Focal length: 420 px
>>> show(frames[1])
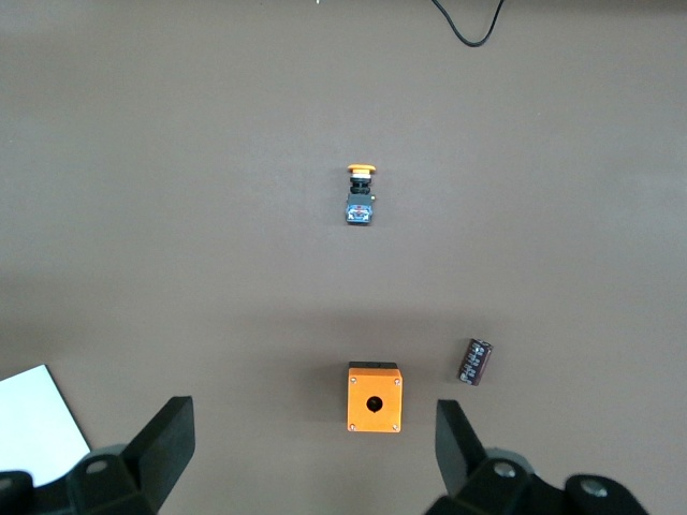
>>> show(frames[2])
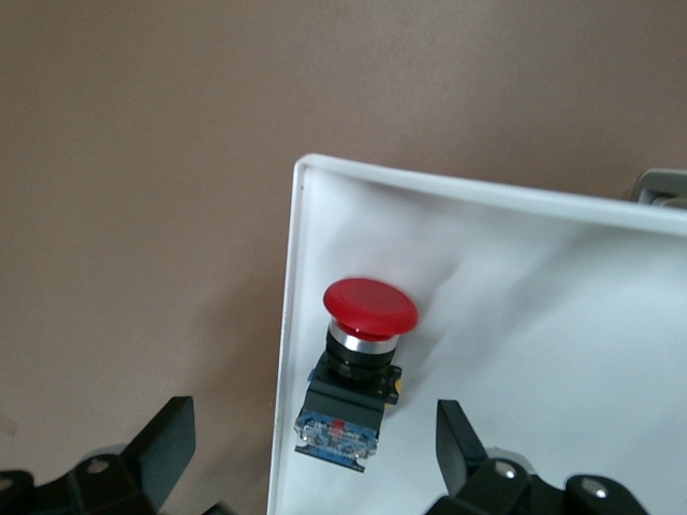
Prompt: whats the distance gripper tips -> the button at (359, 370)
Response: ~0.023 m

